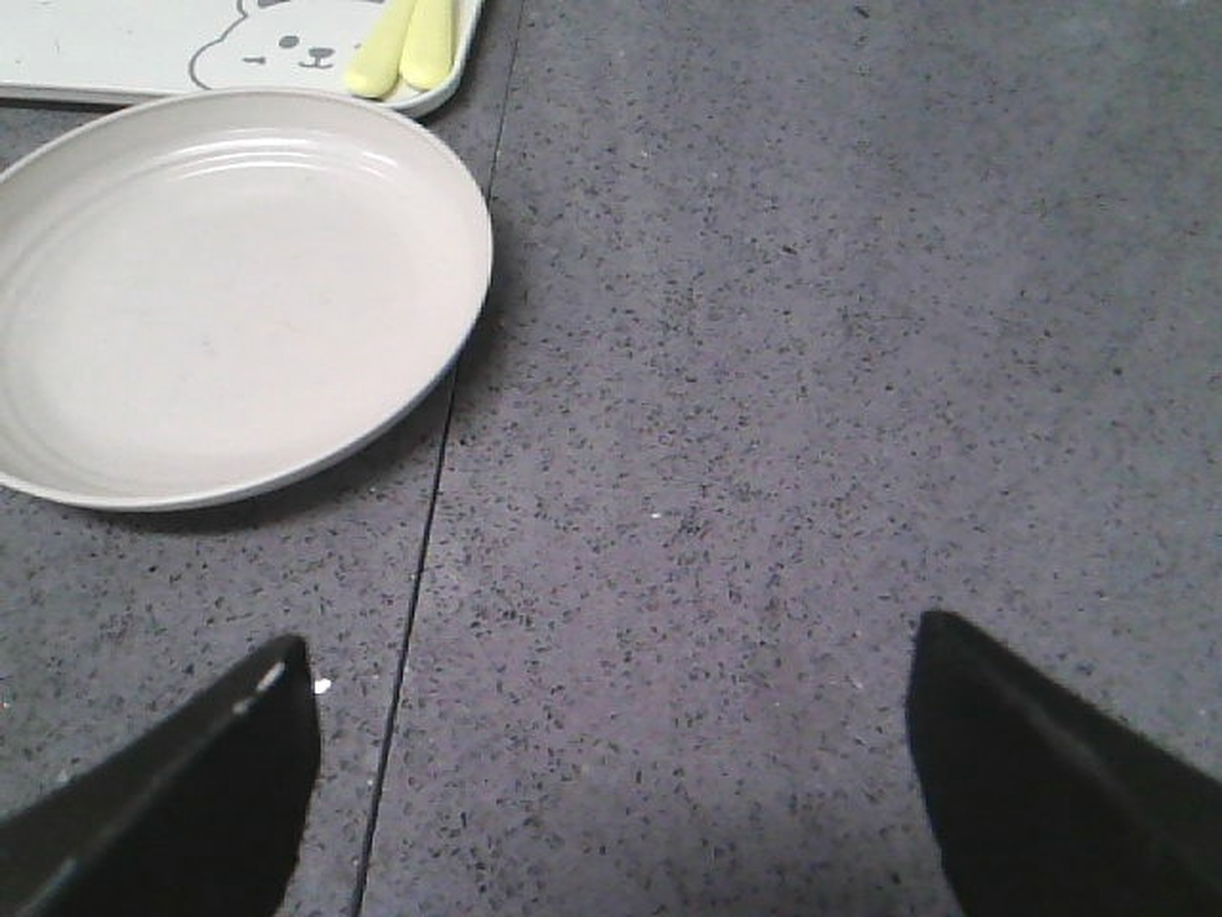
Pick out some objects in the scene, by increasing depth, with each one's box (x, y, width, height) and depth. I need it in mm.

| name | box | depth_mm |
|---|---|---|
| white oval plate | [0, 90, 493, 420] | 350 |
| yellow utensil | [344, 0, 74, 97] | 415 |
| yellow utensil | [399, 0, 55, 92] | 420 |
| white tray | [0, 0, 483, 117] | 437 |

